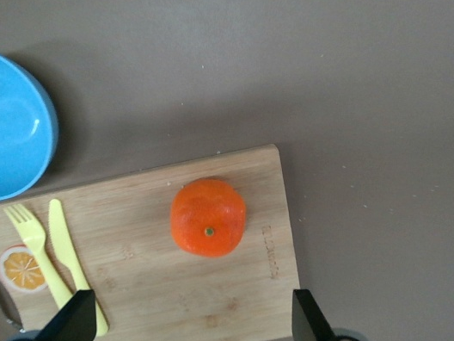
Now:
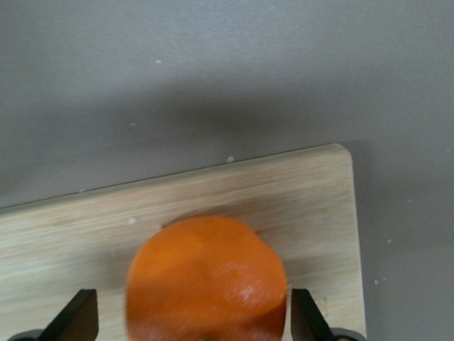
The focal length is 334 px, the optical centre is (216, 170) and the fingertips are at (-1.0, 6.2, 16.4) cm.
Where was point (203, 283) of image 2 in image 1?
[207, 204]
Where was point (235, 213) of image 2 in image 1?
[221, 179]
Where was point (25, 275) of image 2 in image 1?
[111, 214]
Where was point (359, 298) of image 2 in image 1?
[288, 226]
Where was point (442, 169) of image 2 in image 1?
[329, 157]
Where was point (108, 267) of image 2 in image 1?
[156, 209]
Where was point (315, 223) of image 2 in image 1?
[262, 184]
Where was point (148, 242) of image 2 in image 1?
[178, 191]
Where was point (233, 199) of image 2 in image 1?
[220, 172]
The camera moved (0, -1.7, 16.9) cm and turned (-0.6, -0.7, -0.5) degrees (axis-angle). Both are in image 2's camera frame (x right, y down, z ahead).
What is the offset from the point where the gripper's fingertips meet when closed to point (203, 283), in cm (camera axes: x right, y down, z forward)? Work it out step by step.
In image 1: (207, 204)
Lens distortion: small
Without the rotation = (207, 204) rotated by (0.6, 0.7, 0.5) degrees = (211, 200)
Parallax in y = 200 - 283 = -83 px
Pixels from centre = 200 - 170 = 30 px
Depth = (focal length · move down - pixels from centre · move ahead) / parallax = (334 · (-1.7) - 30 · 16.9) / (-83) = (-567.8 - 507) / (-83) = -1074.8 / (-83) = 12.9 cm
Right of the camera = (x - centre x) · depth / focal length = (203 - 216) · 12.9 / 334 = -0.5 cm
Down from the camera = (y - centre y) · depth / focal length = (283 - 170) · 12.9 / 334 = 4.4 cm
Offset = (right, down, depth) - fingertips = (-0.5, 4.4, 12.9) - (-1.0, 6.2, 16.4) = (0.5, -1.8, -3.5) cm
Is that point where the fingertips would close? no
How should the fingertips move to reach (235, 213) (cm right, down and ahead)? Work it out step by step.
In image 1: (221, 179)
Lens distortion: small
Without the rotation = (221, 179) rotated by (0.6, 0.7, 0.5) degrees = (225, 176)
Parallax in y = 176 - 213 = -37 px
Pixels from centre = 176 - 170 = 6 px
Depth = (focal length · move down - pixels from centre · move ahead) / parallax = (334 · (-1.7) - 6 · 16.9) / (-37) = (-567.8 - 101.4) / (-37) = -669.2 / (-37) = 18.1 cm
Right of the camera = (x - centre x) · depth / focal length = (235 - 216) · 18.1 / 334 = 1.0 cm
Down from the camera = (y - centre y) · depth / focal length = (213 - 170) · 18.1 / 334 = 2.3 cm
Offset = (right, down, depth) - fingertips = (1.0, 2.3, 18.1) - (-1.0, 6.2, 16.4) = (2.0, -3.9, 1.7) cm
Is that point where the fingertips would close? no
